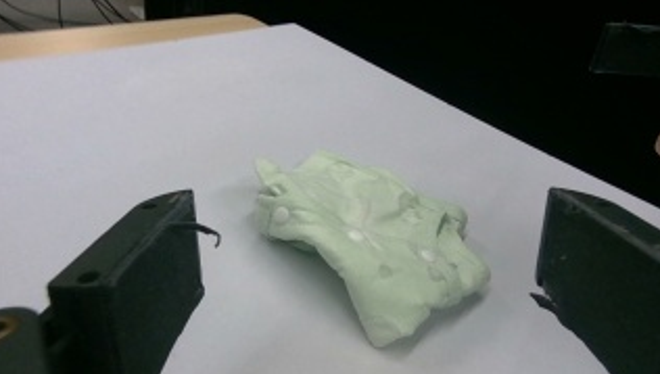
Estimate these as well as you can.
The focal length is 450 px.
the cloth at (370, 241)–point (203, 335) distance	102 mm
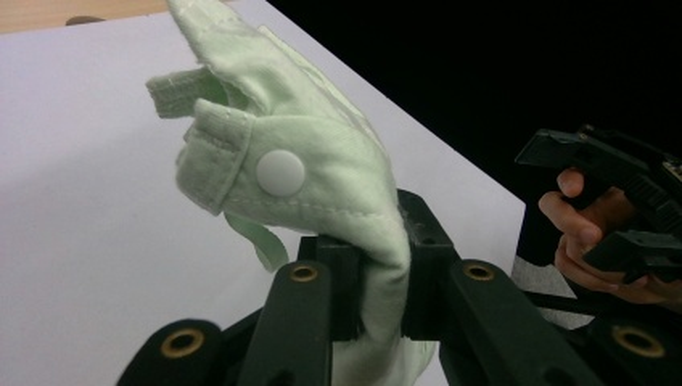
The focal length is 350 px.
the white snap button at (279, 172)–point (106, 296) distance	202 mm
